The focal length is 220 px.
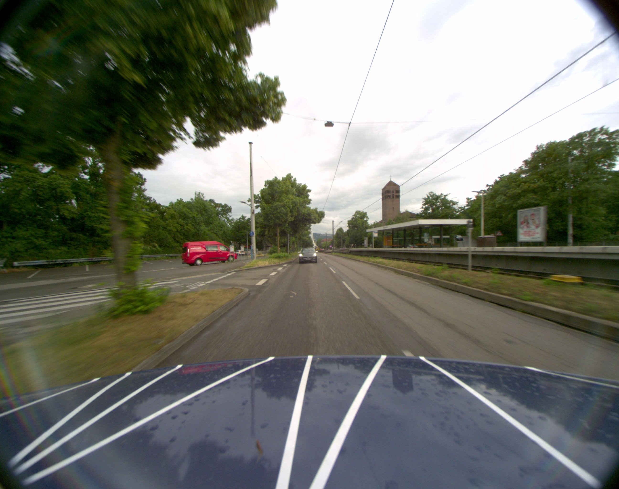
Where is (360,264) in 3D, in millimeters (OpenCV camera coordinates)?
(4055, 1422, 17596)

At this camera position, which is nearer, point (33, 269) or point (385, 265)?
point (385, 265)

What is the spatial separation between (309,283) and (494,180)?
153ft

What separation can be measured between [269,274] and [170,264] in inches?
657

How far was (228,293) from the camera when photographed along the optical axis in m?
7.39

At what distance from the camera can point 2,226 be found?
17.0 meters

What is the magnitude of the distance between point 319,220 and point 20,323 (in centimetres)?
3244

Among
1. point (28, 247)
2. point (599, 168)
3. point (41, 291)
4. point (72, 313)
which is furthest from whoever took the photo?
point (599, 168)

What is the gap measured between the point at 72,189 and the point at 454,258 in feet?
110

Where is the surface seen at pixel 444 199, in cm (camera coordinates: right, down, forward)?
(3503, -1253, 5683)

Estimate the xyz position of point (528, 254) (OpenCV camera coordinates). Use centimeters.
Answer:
(961, 34, 958)

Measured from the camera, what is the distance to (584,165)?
77.3 ft

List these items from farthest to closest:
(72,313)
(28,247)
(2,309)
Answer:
(28,247)
(2,309)
(72,313)

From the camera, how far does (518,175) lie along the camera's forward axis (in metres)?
31.1

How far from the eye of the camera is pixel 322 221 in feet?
121

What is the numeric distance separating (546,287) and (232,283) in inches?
430

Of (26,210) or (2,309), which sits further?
(26,210)

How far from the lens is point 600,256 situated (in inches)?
283

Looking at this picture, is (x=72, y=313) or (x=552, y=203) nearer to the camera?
(x=72, y=313)

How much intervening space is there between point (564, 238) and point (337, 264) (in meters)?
33.3

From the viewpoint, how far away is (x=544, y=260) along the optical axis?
9.53 m

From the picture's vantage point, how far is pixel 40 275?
48.7ft

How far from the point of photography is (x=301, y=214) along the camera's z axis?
32810 mm
